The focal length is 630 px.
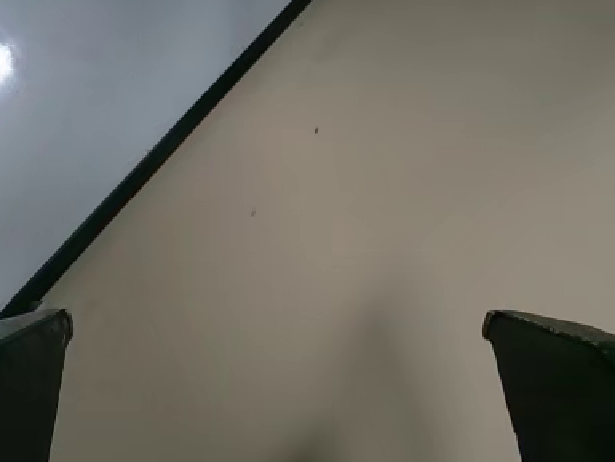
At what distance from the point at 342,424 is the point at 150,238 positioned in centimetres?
6.5

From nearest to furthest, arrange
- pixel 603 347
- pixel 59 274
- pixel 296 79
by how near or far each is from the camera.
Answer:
1. pixel 603 347
2. pixel 59 274
3. pixel 296 79

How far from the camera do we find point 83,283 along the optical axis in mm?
145

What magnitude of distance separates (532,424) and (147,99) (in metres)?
0.123

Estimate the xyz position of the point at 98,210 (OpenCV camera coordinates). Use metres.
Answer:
(-0.052, -0.005, 0.152)

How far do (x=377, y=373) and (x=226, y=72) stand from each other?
0.315ft

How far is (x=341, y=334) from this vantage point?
15.5 centimetres

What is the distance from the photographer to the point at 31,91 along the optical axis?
0.147 metres

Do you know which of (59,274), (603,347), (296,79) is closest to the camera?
(603,347)

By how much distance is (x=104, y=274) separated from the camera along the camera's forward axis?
148mm

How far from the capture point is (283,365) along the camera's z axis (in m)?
0.146

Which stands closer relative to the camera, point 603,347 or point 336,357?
point 603,347

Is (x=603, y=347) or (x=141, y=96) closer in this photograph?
(x=603, y=347)

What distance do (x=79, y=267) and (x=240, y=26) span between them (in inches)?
3.55

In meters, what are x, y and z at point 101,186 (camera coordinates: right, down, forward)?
(-0.051, -0.011, 0.154)

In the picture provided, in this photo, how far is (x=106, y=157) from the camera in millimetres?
156

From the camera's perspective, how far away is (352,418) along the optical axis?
0.141 m

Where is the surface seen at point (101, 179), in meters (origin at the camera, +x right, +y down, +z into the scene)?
(-0.051, -0.013, 0.154)

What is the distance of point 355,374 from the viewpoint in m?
0.148

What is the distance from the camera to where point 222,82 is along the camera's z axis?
7.22 inches

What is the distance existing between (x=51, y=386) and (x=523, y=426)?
0.071 metres

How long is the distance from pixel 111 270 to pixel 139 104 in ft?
0.151
